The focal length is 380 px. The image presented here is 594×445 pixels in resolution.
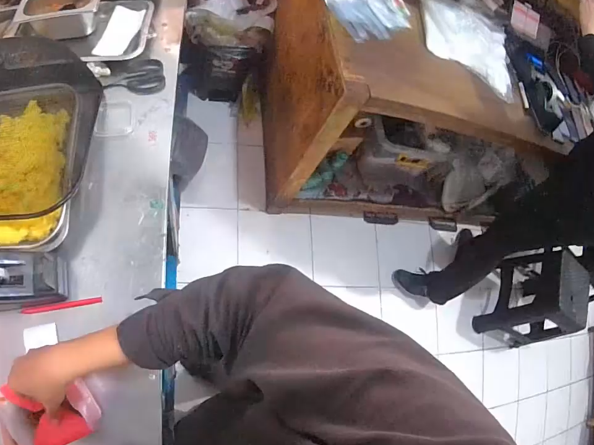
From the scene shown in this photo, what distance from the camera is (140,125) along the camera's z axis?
1.981 ft

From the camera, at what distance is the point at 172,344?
0.305 metres

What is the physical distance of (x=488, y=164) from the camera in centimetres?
143.0

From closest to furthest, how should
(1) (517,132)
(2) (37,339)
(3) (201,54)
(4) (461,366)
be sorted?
(2) (37,339)
(1) (517,132)
(3) (201,54)
(4) (461,366)

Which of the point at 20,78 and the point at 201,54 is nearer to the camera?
the point at 20,78

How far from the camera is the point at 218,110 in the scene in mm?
1580

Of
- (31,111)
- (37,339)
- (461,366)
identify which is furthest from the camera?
(461,366)

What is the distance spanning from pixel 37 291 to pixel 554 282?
89.00 inches

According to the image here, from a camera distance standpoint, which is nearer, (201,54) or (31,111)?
(31,111)

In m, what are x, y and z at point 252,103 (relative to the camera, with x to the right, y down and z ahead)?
(-0.179, -0.524, 1.598)

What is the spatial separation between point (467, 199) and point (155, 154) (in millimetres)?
1412

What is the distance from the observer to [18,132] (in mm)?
472

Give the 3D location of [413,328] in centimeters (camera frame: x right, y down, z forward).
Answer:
(51.7, 44.1, 154.9)

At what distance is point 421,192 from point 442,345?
2.277 ft

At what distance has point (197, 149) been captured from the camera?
1.300 metres

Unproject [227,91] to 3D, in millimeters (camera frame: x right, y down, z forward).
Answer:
(-280, -570, 1553)

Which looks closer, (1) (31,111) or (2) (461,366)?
(1) (31,111)

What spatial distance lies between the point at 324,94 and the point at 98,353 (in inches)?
31.62

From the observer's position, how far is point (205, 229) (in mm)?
1454

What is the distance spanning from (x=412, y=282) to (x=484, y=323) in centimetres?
49.7

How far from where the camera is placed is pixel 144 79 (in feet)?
2.055

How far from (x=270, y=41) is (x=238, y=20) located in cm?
16.7

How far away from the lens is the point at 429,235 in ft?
5.587
